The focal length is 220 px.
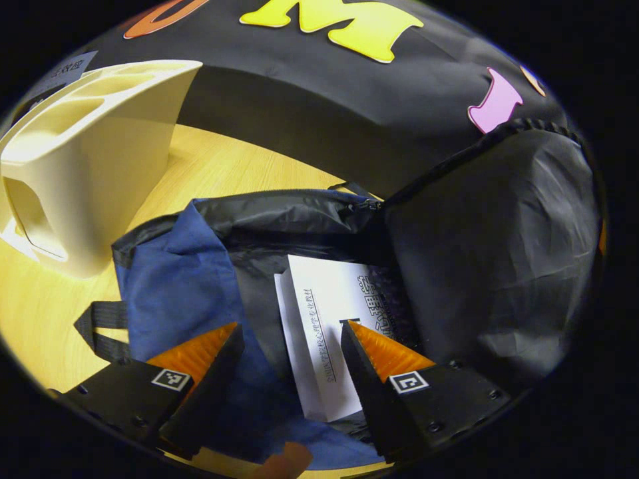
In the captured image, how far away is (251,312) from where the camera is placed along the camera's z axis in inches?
6.39

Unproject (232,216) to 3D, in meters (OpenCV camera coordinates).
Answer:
(-0.075, -0.023, 0.170)

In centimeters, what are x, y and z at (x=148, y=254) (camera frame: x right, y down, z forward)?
(-12.8, 1.3, 12.1)

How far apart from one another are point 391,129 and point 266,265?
41.3 cm

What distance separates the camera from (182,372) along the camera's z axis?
0.200 feet

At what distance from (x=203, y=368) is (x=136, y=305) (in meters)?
0.078

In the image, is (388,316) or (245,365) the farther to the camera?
(388,316)

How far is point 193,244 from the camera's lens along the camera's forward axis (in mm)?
146

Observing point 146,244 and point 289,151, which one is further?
point 289,151

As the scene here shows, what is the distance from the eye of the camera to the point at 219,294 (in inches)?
5.79

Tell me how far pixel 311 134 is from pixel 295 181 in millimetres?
134

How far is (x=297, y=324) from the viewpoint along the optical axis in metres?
0.150

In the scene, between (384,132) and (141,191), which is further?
(384,132)

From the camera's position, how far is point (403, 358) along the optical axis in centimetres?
9.0

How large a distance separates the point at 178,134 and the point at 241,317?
0.414 metres

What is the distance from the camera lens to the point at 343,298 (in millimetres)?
177

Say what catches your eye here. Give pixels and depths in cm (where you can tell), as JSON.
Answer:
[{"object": "wooden table", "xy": [36, 313]}, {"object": "white book", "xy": [329, 299], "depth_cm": 17.0}, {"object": "black strap", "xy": [99, 320]}, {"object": "bookshelf", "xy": [89, 153]}, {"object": "blue schoolbag", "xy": [176, 279], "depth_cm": 12.8}]

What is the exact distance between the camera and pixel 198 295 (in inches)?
5.25
